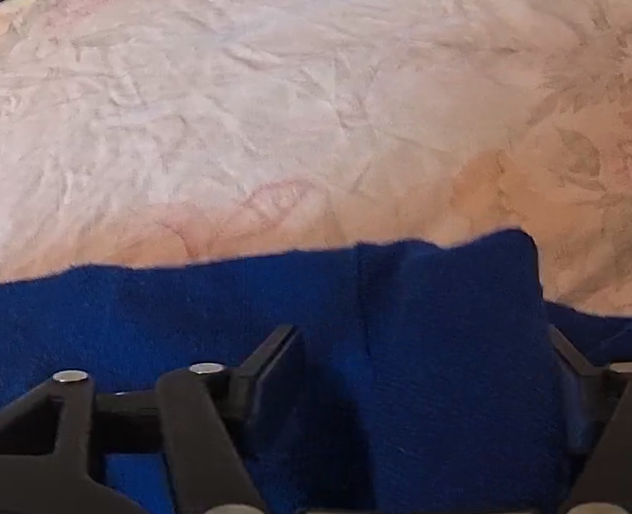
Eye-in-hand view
The 3D distance between the spot at [528, 151] and the bed at [425, 70] comes to 2.9 in.
The 3D distance between the spot at [352, 161] and the spot at [487, 79] comes to 3.1 in.
The 3D distance between the spot at [374, 12] and the spot at [576, 259] comes to 7.7 in.
